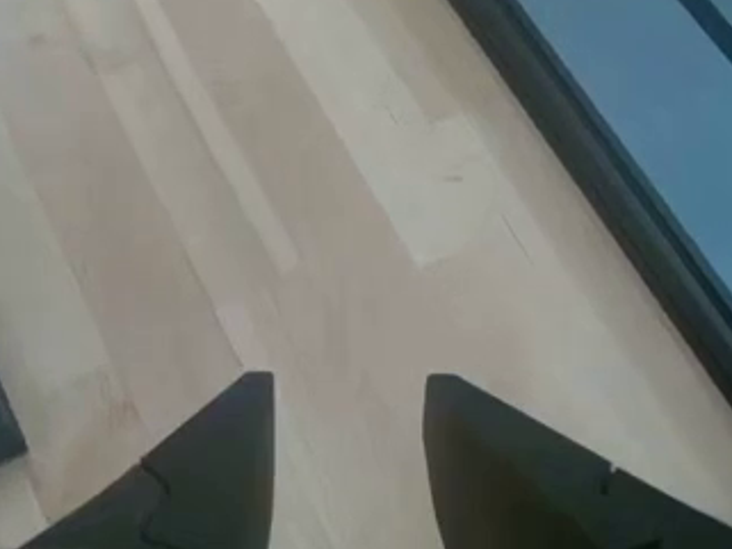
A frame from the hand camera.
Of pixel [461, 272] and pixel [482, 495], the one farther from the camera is pixel [461, 272].
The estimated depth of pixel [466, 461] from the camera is 3.5 inches.
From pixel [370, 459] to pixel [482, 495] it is 8.5 inches.
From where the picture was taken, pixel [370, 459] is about 11.5 inches away.
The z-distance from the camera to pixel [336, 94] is 14.1 inches.
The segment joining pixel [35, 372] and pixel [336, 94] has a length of 7.4 inches.
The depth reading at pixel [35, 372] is 10.8 inches.
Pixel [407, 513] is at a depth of 11.3 inches.
